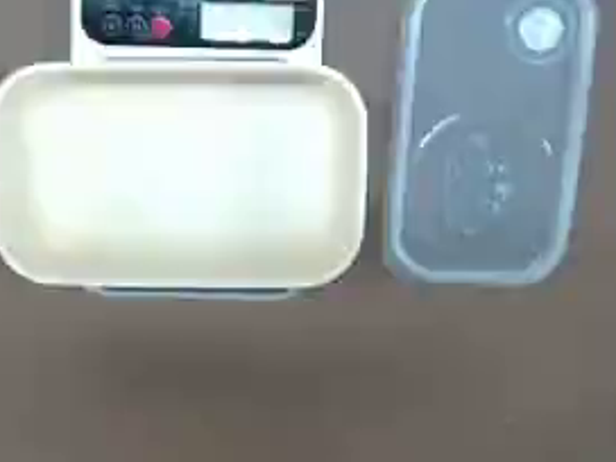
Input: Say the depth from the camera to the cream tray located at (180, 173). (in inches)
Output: about 20.1 inches
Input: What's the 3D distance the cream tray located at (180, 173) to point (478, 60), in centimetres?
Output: about 19.5 centimetres
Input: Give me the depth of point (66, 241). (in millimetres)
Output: about 510 millimetres
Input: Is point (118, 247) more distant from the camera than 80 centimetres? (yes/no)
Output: no
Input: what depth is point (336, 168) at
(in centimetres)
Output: about 49.8 centimetres
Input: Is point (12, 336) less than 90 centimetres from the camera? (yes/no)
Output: yes
